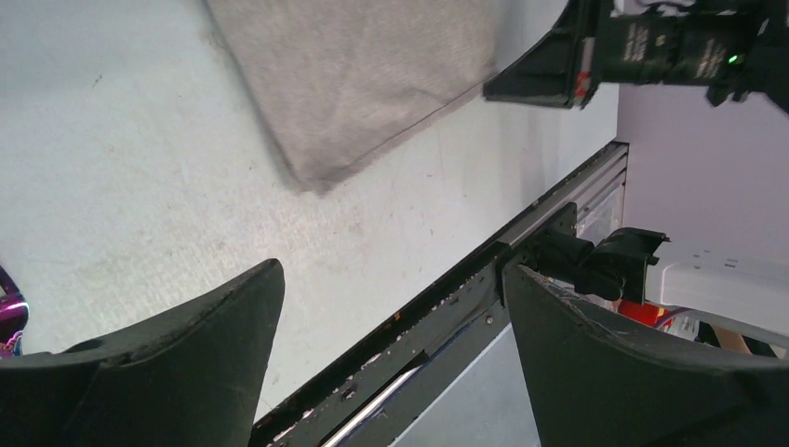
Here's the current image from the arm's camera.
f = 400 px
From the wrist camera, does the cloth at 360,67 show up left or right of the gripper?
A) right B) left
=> B)
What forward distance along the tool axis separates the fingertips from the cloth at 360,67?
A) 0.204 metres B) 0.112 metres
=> A)
